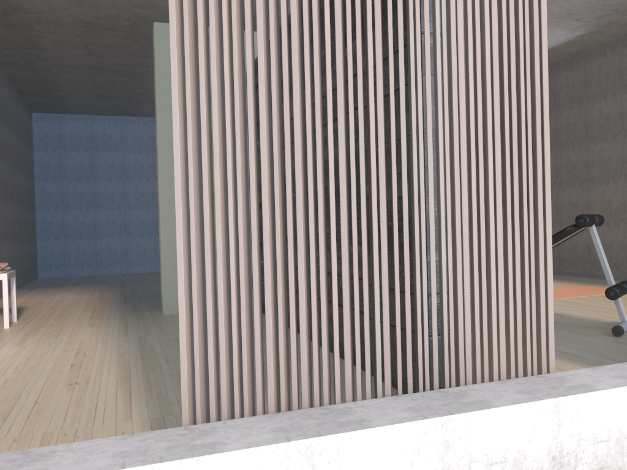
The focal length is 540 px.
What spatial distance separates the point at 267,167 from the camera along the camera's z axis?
1.34 m

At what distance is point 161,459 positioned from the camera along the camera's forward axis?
1.08 m

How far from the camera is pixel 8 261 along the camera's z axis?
22.3 ft

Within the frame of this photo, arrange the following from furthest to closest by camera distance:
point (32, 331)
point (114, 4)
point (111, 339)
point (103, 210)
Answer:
point (103, 210), point (114, 4), point (32, 331), point (111, 339)

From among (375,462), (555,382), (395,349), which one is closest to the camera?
(375,462)

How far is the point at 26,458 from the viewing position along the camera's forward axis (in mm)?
1101

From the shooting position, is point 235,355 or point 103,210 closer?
point 235,355

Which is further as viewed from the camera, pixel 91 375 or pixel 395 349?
pixel 91 375

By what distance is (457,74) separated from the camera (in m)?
1.58

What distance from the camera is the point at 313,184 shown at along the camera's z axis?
1.39m

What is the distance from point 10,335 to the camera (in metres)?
3.93

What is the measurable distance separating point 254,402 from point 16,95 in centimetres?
789

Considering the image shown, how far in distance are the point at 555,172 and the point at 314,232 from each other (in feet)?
21.7

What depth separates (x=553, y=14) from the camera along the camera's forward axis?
5.40 m

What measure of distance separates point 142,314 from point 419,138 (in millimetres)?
3799

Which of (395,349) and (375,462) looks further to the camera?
(395,349)

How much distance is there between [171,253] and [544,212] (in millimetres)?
3620

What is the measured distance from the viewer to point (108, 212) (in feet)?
31.0

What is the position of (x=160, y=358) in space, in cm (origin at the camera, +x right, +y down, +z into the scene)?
(-86, 70, 305)

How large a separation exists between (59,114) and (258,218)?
9089 mm

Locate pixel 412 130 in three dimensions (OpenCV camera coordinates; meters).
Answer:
(0.27, -0.29, 1.47)

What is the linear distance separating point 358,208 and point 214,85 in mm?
1464

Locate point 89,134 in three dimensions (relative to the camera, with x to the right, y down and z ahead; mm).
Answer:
(-3853, -1724, 9349)
